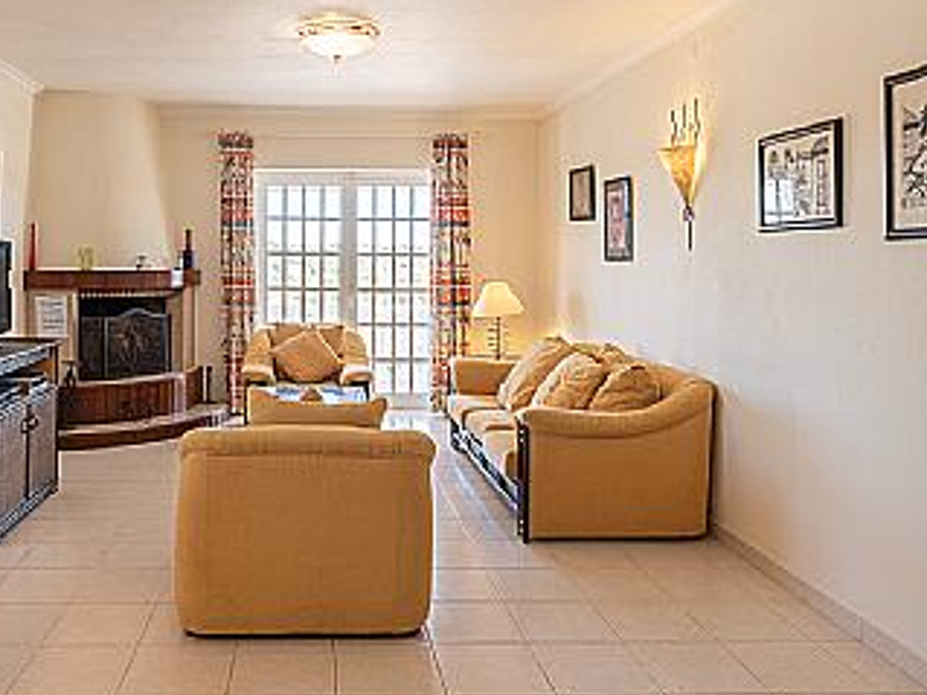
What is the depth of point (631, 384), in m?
6.000
